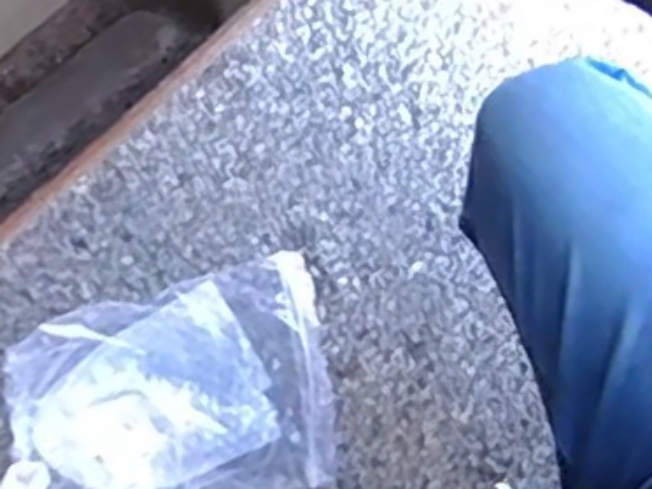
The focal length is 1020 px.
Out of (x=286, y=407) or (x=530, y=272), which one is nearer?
(x=530, y=272)

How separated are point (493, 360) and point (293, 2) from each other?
37.4 centimetres

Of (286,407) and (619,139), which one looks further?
(286,407)

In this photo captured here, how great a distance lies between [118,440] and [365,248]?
256 millimetres

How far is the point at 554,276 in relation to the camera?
616 millimetres

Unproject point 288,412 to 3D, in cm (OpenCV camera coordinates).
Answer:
(-3.0, 13.9, 87.5)

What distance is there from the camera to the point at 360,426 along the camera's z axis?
878 mm

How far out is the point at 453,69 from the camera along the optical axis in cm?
92.6

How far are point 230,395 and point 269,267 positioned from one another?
0.366 ft

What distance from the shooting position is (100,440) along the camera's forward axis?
0.875 m

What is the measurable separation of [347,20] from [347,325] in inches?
11.11

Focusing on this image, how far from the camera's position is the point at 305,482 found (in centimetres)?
85.7

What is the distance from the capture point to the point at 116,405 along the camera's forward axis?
880mm

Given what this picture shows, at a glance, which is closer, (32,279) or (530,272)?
(530,272)

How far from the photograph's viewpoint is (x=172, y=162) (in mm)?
925

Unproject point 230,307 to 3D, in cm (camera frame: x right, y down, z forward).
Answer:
(-7.9, 5.2, 88.6)

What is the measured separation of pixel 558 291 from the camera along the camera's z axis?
61.5 cm

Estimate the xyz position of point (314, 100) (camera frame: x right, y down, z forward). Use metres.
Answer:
(-0.010, -0.131, 0.930)

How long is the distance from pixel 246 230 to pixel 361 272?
10.8cm

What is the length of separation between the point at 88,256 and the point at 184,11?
1.588 ft

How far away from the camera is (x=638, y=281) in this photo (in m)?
0.580
